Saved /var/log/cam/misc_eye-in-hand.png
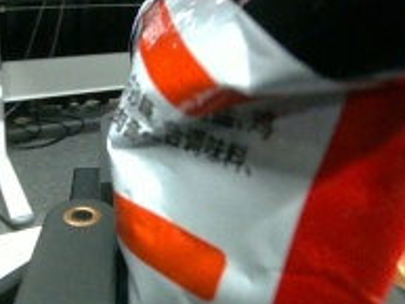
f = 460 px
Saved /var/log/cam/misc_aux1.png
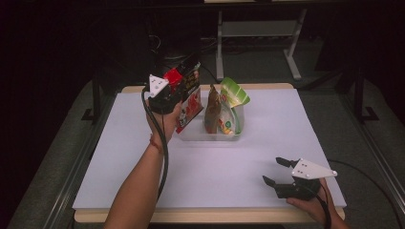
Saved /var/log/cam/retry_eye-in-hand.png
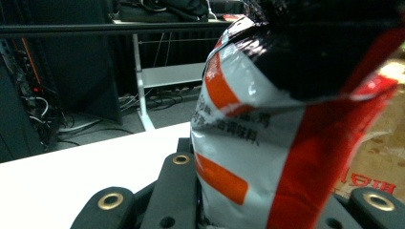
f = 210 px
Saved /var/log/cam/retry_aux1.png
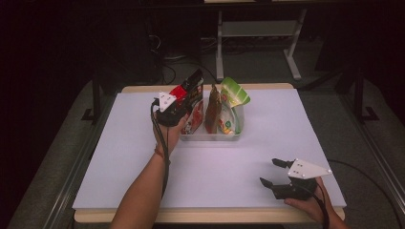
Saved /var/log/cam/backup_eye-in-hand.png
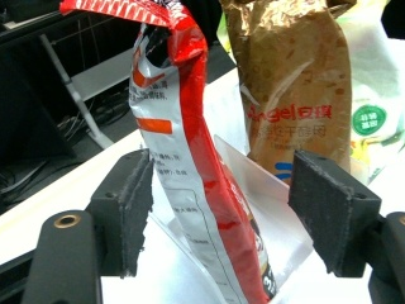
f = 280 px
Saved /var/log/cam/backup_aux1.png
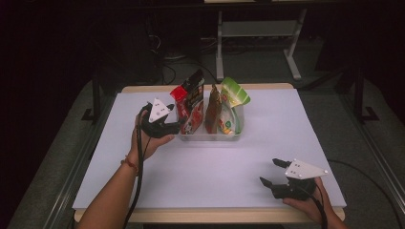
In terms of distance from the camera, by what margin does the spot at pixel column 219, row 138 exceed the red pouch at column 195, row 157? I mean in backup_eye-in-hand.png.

It's 0.162 m farther away.

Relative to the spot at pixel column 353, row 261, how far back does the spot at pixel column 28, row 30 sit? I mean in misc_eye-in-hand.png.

The spot at pixel column 28, row 30 is 1.562 m farther back.

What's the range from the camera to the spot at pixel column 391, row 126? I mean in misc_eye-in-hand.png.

Its depth is about 0.051 m.

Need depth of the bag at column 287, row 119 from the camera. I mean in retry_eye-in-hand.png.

Approximately 0.049 m.

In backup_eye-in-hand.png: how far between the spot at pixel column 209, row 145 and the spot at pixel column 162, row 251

Close to 0.188 m.

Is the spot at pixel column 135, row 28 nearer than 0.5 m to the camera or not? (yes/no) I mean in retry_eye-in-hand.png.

No.

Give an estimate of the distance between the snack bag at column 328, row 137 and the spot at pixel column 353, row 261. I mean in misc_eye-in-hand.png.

It comes to 0.015 m.

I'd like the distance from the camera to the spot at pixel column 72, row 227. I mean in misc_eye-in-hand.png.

Its depth is about 0.081 m.

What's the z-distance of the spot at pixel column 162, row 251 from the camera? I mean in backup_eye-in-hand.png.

The depth is 0.253 m.

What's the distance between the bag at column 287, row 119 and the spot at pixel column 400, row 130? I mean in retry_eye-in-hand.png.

0.108 m or so.

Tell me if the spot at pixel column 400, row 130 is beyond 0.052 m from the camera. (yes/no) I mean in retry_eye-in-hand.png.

Yes.

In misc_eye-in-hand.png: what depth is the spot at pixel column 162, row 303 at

The camera is 0.066 m from the spot at pixel column 162, row 303.

